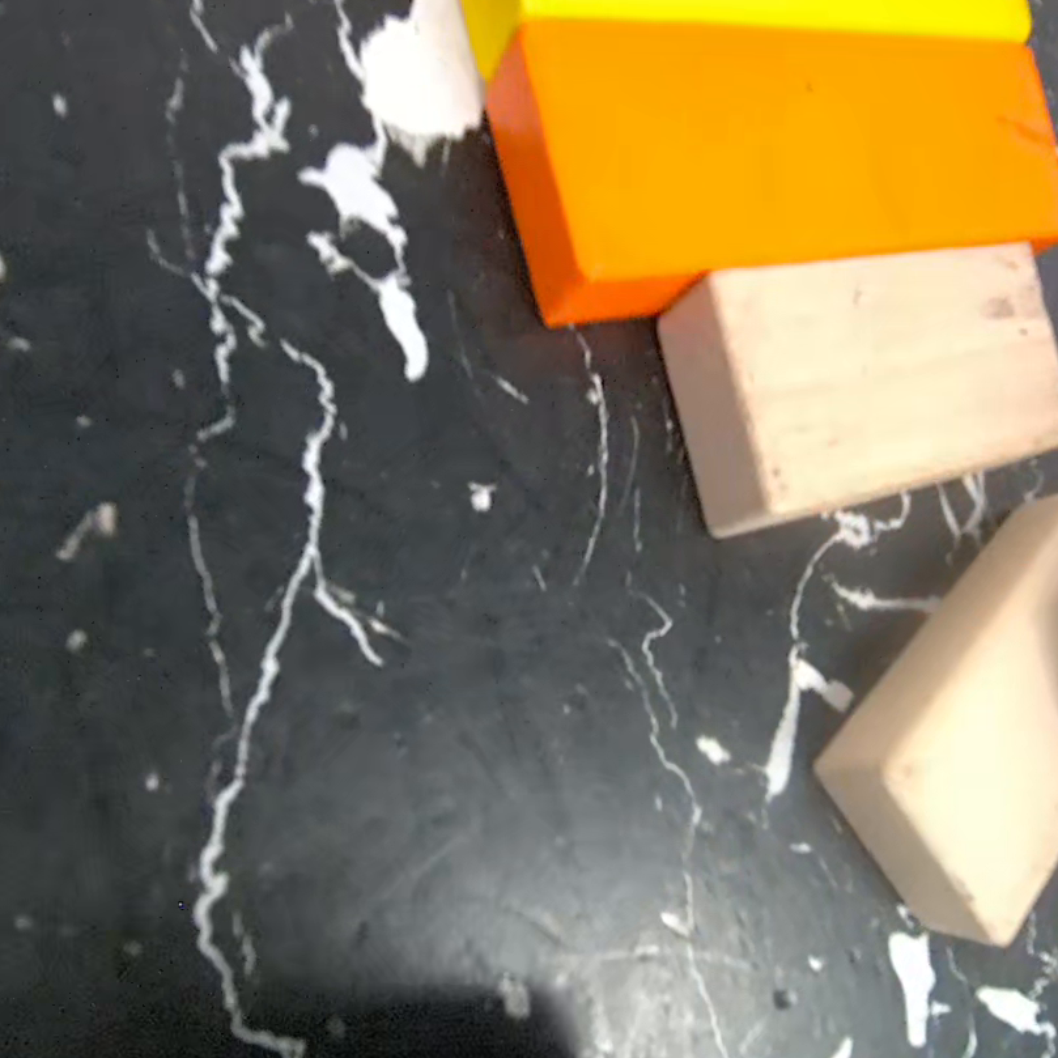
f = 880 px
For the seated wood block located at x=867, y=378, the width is 2.8 centimetres.
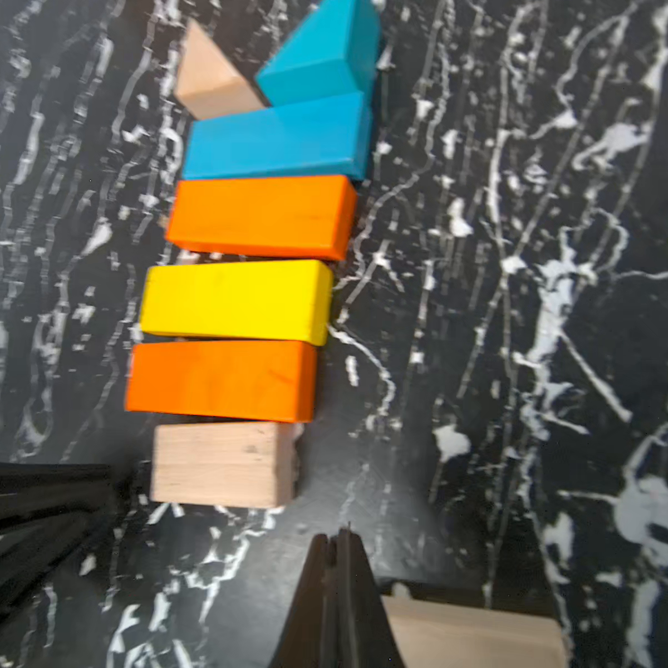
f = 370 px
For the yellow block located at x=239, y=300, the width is 2.9 centimetres.
